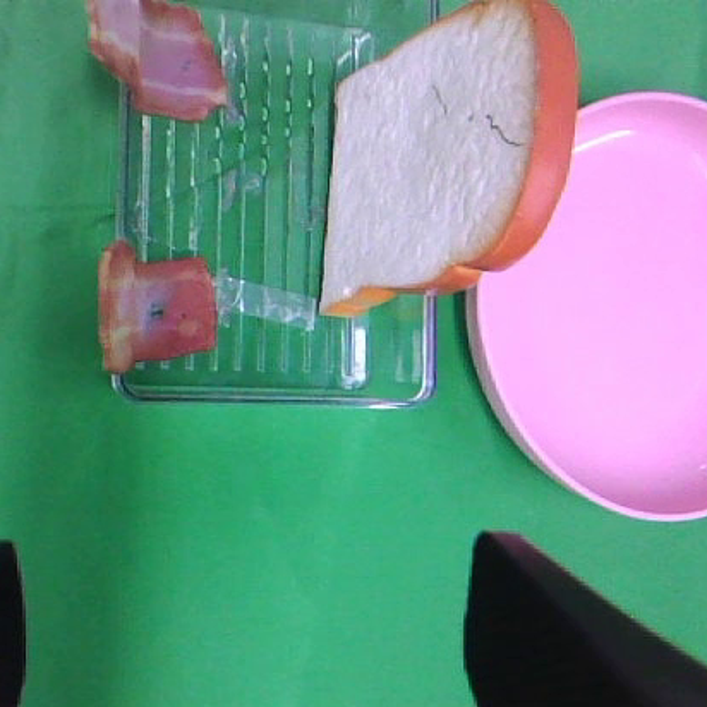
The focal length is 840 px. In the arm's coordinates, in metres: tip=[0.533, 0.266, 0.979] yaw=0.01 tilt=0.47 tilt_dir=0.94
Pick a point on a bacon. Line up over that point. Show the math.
Bacon: pixel (160, 35)
Spot straight below the gripper: (60, 452)
Offset right in the picture: about 0.039 m
Offset up in the picture: about 0.180 m
Picture right, in the arm's axes = (cos(yaw), sin(yaw)) = (cos(0.01), sin(0.01)) = (1.000, 0.010)
Picture up, in the arm's axes = (-sin(yaw), cos(yaw)) = (-0.010, 1.000)
Move = offset right * picture right + offset up * picture up = 0.039 * (1.000, 0.010) + 0.180 * (-0.010, 1.000) = (0.037, 0.180) m
New position = tip + move = (0.533, 0.266) + (0.037, 0.180) = (0.570, 0.446) m
Distance to move = sqrt(0.037^2 + 0.180^2) = 0.184 m
Lined up to begin with (within 0.02 m)? 0.184 >= 0.02, so no
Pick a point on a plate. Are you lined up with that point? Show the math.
Plate: pixel (632, 347)
Spot straight below the gripper: (60, 452)
Offset right in the picture: about 0.285 m
Offset up in the picture: about 0.052 m
Picture right, in the arm's axes = (cos(yaw), sin(yaw)) = (cos(0.01), sin(0.01)) = (1.000, 0.010)
Picture up, in the arm's axes = (-sin(yaw), cos(yaw)) = (-0.010, 1.000)
Move = offset right * picture right + offset up * picture up = 0.285 * (1.000, 0.010) + 0.052 * (-0.010, 1.000) = (0.284, 0.055) m
New position = tip + move = (0.533, 0.266) + (0.284, 0.055) = (0.817, 0.321) m
Distance to move = sqrt(0.284^2 + 0.055^2) = 0.289 m
Lined up (within 0.02 m)? 0.289 >= 0.02, so no
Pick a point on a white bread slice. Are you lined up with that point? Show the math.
White bread slice: pixel (453, 138)
Spot straight below the gripper: (60, 452)
Offset right in the picture: about 0.128 m
Offset up in the picture: about 0.121 m
Picture right, in the arm's axes = (cos(yaw), sin(yaw)) = (cos(0.01), sin(0.01)) = (1.000, 0.010)
Picture up, in the arm's axes = (-sin(yaw), cos(yaw)) = (-0.010, 1.000)
Move = offset right * picture right + offset up * picture up = 0.128 * (1.000, 0.010) + 0.121 * (-0.010, 1.000) = (0.127, 0.122) m
New position = tip + move = (0.533, 0.266) + (0.127, 0.122) = (0.660, 0.388) m
Distance to move = sqrt(0.127^2 + 0.122^2) = 0.176 m
Lined up (within 0.02 m)? 0.176 >= 0.02, so no
